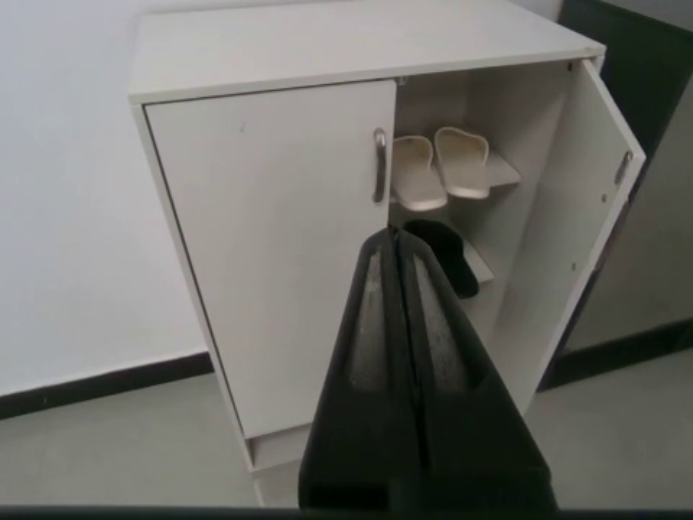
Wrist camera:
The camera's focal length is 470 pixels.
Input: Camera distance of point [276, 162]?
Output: About 0.519 m from the camera.
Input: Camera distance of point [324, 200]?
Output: About 0.573 m from the camera.
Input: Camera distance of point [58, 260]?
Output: About 0.868 m from the camera.
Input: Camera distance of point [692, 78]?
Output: About 0.627 m from the camera.
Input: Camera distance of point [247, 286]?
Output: About 0.626 m from the camera.
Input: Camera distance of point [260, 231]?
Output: About 0.574 m from the camera.
